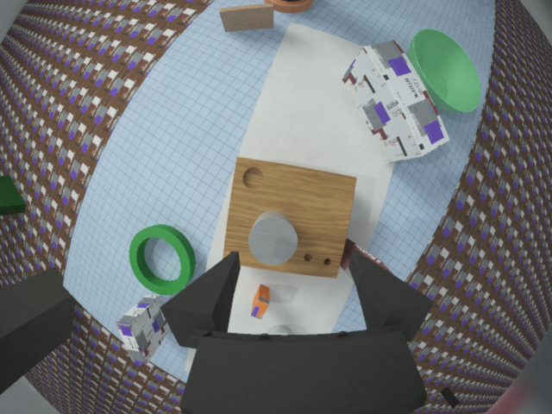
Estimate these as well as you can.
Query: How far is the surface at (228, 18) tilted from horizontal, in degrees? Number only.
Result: 90
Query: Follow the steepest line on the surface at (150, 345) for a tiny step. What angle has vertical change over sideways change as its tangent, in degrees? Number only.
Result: 90
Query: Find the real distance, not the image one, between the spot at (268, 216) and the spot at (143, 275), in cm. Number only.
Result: 23.4
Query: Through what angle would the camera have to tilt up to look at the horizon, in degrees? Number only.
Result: 85
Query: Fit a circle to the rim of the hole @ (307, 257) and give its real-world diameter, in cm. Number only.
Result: 0.9
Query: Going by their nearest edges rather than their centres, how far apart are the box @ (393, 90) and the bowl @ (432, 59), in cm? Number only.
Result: 4.0
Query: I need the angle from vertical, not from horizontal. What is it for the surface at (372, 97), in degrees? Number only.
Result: 0
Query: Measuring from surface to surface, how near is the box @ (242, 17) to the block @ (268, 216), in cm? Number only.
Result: 22.5
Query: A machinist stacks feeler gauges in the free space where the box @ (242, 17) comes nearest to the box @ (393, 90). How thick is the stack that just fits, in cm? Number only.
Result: 14.1
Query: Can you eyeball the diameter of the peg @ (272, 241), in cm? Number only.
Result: 4.3
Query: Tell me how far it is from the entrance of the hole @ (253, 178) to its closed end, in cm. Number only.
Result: 0.5
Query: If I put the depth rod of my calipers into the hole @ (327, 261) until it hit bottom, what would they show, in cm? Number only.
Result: 1.4
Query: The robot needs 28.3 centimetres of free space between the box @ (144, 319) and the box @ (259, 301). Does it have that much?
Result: No
